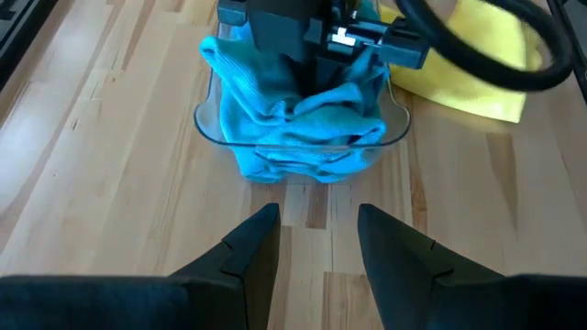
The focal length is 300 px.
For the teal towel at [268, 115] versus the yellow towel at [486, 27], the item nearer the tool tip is the teal towel.
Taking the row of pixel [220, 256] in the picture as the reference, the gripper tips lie above it.
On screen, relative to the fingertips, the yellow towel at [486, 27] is higher.
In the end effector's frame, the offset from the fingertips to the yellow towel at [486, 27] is 22.2 cm to the right, 9.5 cm up and 30.0 cm forward.
